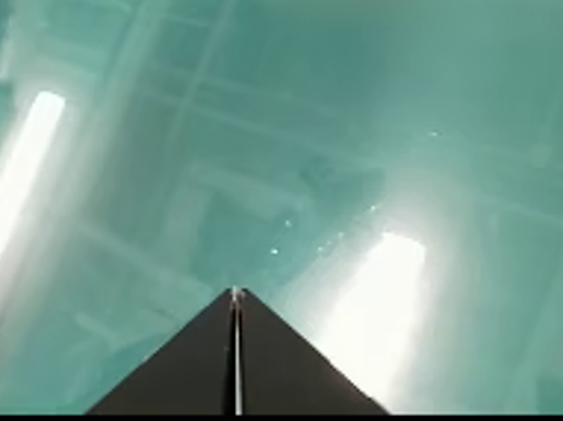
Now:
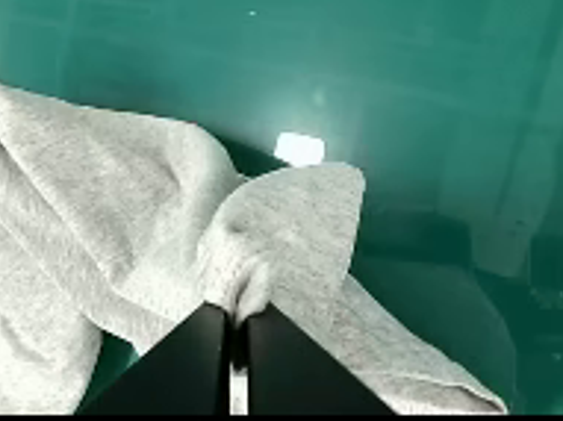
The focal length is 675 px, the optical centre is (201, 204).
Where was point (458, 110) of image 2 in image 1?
out of view
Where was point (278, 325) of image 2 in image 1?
on the gripper
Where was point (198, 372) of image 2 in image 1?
on the gripper
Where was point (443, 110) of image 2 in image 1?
out of view
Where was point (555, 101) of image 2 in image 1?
out of view
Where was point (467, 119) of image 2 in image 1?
out of view
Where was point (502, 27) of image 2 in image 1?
out of view
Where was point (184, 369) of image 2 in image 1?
on the gripper
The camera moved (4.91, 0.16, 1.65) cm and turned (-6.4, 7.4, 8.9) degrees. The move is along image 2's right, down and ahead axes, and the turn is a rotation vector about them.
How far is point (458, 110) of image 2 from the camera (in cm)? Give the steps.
In image 1: out of view, so can't triangulate
Depth by eye ≈ 32.3 cm
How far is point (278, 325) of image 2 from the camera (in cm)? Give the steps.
In image 1: it moves with the camera, so can't triangulate
Depth by eye ≈ 14.1 cm
